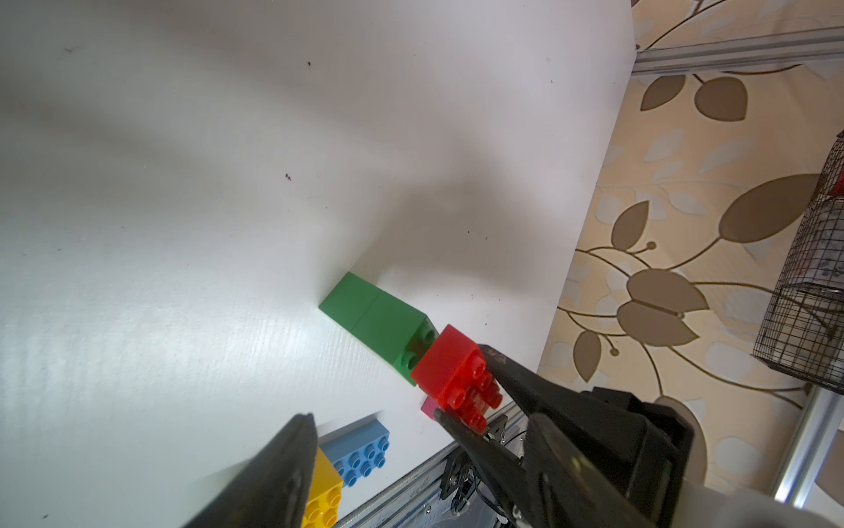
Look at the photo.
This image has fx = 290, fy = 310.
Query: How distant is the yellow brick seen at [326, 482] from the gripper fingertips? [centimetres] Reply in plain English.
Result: The gap from the gripper tips to the yellow brick seen at [326, 482] is around 15.4 centimetres.
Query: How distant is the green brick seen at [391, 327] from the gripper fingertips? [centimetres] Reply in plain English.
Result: The gap from the gripper tips to the green brick seen at [391, 327] is around 7.6 centimetres.
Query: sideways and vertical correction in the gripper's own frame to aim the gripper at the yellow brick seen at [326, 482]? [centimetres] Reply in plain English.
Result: The in-plane displacement from the gripper axis to the yellow brick seen at [326, 482] amounts to 6.5 centimetres to the left and 12.9 centimetres down.
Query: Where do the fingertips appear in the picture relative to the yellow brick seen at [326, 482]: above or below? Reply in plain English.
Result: In the picture, the fingertips are above the yellow brick seen at [326, 482].
